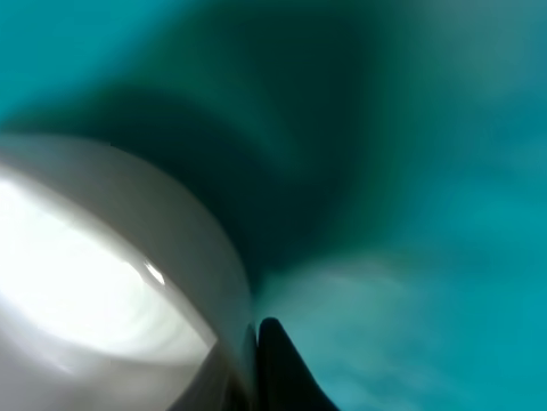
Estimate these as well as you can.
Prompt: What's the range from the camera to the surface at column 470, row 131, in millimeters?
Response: 86 mm from the camera.

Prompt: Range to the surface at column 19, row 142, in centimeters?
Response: 11.1 cm, roughly.

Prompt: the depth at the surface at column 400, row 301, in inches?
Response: Somewhere near 4.3 in.

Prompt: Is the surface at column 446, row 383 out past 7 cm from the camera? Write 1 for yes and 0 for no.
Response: 1

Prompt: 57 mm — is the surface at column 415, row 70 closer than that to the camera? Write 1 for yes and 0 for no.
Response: 0

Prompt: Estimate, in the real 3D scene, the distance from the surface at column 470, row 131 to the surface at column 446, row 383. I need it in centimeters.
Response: Roughly 7.8 cm.

